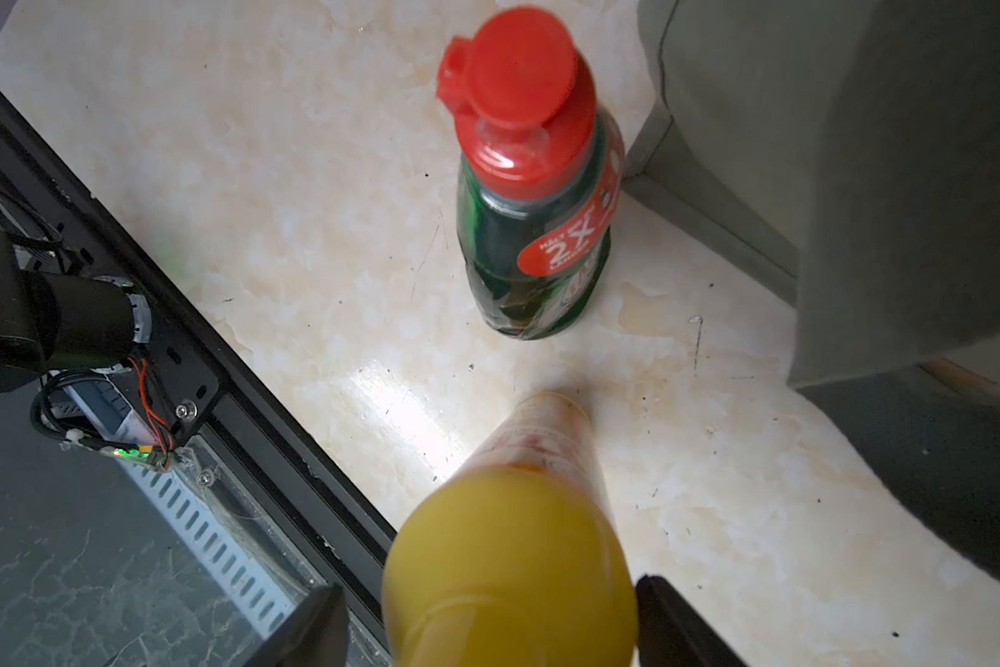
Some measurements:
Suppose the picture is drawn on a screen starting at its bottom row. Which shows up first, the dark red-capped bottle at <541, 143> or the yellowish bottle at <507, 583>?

The yellowish bottle

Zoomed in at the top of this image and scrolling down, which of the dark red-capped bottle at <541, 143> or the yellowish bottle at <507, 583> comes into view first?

The dark red-capped bottle

